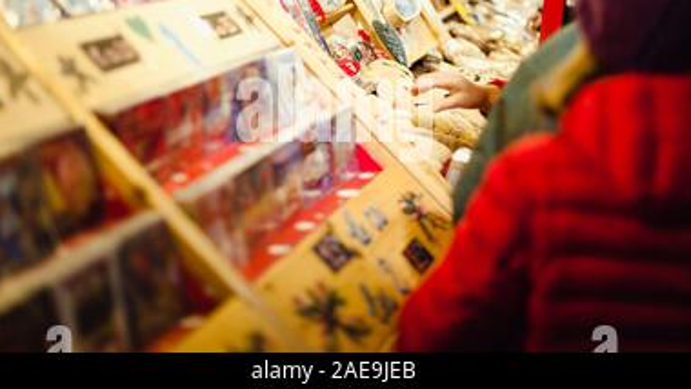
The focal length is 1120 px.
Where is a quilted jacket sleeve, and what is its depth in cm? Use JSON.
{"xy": [475, 279], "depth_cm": 157.5}
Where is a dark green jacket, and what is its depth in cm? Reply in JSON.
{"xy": [515, 113], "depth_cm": 179.0}
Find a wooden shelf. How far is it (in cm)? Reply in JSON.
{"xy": [50, 269], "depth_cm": 156.2}
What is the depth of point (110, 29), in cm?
183.7
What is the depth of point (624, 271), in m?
1.504
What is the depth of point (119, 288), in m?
1.629
